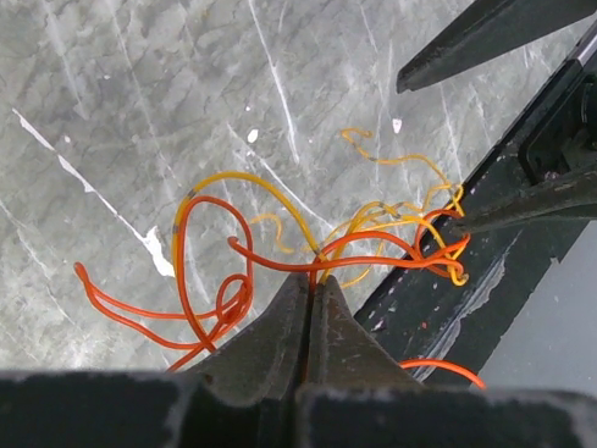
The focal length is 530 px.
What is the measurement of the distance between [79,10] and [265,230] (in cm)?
14.7

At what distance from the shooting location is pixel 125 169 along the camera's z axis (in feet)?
0.903

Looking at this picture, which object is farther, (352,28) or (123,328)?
(352,28)

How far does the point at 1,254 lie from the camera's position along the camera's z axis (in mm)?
252

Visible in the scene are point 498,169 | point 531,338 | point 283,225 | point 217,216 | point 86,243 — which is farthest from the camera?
point 531,338

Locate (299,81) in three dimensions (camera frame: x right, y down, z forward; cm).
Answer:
(0.1, -8.6, 31.8)

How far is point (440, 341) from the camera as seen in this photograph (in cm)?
38.6

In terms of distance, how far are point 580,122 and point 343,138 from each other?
0.776 ft

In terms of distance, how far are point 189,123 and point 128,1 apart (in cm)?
6.6

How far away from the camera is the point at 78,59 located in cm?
26.1

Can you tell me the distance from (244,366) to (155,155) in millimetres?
217

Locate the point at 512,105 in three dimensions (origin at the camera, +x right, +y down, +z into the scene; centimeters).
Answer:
(17.2, -9.5, 41.0)

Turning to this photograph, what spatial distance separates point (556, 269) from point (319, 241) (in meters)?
0.242

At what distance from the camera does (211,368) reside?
0.270 feet

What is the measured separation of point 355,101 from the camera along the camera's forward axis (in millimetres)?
338

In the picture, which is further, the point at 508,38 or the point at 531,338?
the point at 531,338

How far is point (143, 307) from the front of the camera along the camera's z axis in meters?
0.285

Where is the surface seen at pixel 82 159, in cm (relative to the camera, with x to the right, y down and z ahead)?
(-10.5, -3.2, 26.5)

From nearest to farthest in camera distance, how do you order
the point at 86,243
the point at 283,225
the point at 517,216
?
the point at 517,216 < the point at 86,243 < the point at 283,225

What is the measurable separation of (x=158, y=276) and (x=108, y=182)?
0.055 metres

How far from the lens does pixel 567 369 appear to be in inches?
18.31

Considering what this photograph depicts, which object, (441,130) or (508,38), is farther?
(441,130)

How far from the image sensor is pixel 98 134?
268 millimetres
